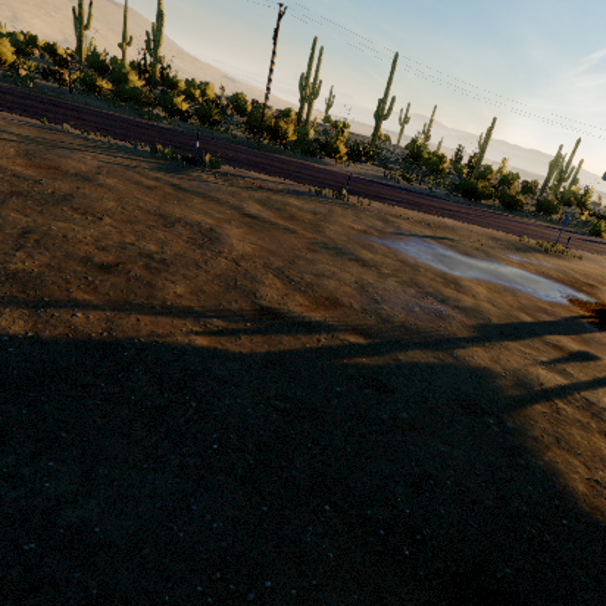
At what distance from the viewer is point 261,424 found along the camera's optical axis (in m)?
6.00

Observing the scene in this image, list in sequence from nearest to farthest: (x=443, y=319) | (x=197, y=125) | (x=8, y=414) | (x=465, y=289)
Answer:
(x=8, y=414), (x=443, y=319), (x=465, y=289), (x=197, y=125)

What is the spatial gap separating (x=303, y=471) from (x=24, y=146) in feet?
52.7

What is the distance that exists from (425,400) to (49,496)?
204 inches

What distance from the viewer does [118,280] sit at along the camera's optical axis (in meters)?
9.29

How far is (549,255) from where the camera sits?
74.8 ft

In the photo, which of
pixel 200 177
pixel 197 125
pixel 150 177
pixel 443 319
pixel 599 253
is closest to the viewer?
pixel 443 319

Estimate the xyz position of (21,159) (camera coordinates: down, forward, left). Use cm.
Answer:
(-399, 1559, 798)

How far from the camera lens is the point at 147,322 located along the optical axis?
7966 millimetres

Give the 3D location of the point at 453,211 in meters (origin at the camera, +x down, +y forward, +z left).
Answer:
(-5.38, 28.05, -9.14)

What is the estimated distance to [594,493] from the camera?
585 cm

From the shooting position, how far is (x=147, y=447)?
209 inches

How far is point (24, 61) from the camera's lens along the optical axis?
39033mm

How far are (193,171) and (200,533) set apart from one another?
17359mm

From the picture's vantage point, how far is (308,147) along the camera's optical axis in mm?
34474

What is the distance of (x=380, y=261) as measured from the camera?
1452 centimetres

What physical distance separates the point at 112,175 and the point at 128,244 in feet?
20.6

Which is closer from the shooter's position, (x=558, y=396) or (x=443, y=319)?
(x=558, y=396)

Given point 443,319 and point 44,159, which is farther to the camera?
point 44,159

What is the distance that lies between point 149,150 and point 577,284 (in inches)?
727

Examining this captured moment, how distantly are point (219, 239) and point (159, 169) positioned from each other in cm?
722

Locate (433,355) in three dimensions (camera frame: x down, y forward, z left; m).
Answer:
(1.04, 8.93, -2.59)

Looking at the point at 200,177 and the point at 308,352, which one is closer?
the point at 308,352
